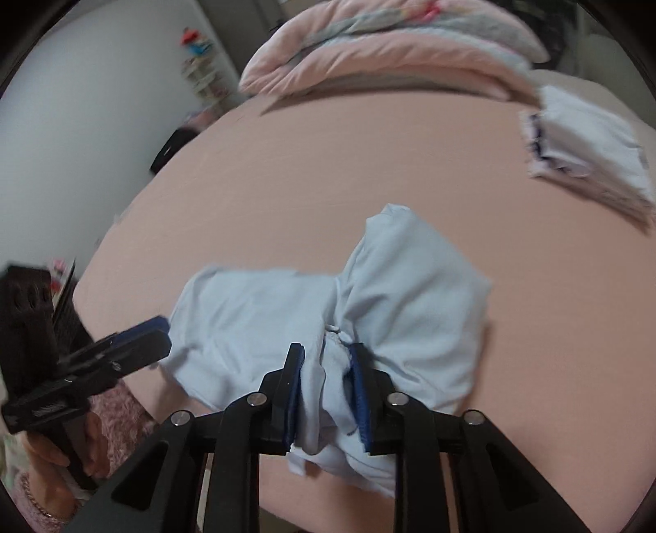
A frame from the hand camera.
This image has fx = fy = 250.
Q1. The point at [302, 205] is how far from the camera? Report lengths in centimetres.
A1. approximately 31.7 cm

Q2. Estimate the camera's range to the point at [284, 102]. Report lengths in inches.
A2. approximately 30.0 in

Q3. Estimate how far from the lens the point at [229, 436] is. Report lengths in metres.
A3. approximately 0.059 m

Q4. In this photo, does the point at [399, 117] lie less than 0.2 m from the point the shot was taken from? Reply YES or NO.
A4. NO

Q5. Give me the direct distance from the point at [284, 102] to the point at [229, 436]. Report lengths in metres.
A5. approximately 1.022 m

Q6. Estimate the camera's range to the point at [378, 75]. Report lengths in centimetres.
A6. approximately 54.0 cm

